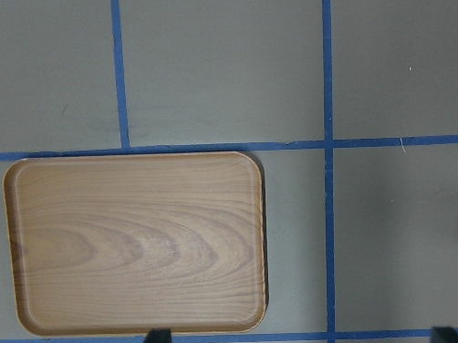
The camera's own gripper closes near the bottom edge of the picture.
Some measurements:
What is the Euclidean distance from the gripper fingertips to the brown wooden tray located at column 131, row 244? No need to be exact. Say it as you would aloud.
forty centimetres
